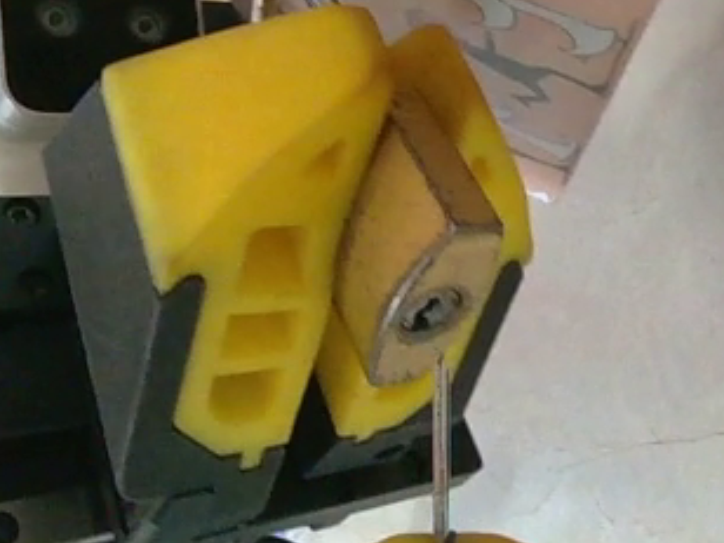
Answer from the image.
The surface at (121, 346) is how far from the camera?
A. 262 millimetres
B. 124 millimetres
B.
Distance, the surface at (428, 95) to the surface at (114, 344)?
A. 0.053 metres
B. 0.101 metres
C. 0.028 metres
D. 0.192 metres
A.
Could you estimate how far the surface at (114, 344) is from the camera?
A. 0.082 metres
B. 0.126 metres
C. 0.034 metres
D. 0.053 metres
B.
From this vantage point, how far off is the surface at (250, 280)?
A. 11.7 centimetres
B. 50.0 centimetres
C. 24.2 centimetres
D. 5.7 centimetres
A.
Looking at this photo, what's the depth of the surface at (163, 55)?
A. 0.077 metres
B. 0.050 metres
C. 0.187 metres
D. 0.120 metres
D.
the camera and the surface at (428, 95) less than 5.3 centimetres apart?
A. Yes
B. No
B.
